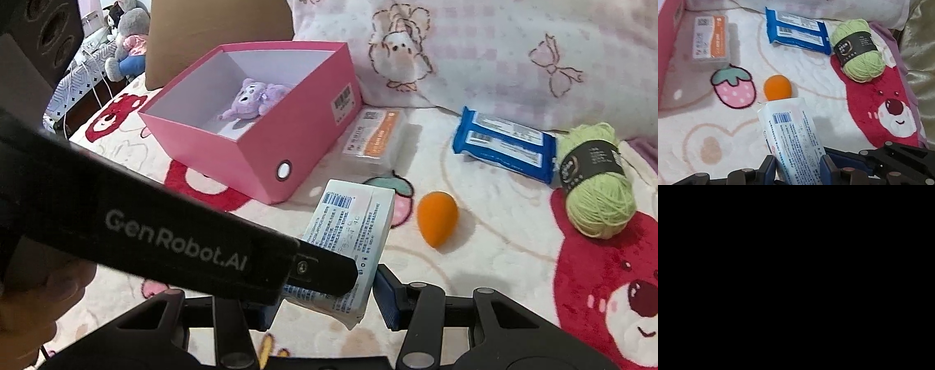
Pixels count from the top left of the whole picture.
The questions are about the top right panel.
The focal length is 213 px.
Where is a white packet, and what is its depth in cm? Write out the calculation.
Position in the image: (790, 140)
Opposite edges: (771, 152), (818, 135)
Size in pixels = sqrt((818 - 771)^2 + (152 - 135)^2) = 50 px
True size: about 4.2 cm
Depth = focal length * true size / size in pixels = 213 * 4.2 / 50 = 17.9 cm
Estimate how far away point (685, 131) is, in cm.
24.9
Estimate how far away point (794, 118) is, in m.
0.174
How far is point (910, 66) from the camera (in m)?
0.769
